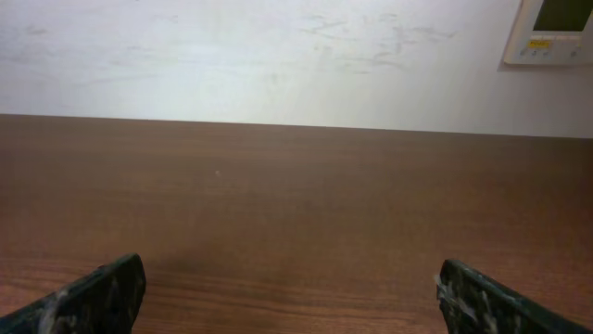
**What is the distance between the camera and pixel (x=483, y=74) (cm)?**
55.1 cm

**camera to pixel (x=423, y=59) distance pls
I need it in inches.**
21.5 in

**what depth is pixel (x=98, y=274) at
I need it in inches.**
3.1 in

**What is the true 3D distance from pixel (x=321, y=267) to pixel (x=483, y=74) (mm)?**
487 mm

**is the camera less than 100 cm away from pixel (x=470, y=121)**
Yes

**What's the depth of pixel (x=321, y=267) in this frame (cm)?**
30.9 cm

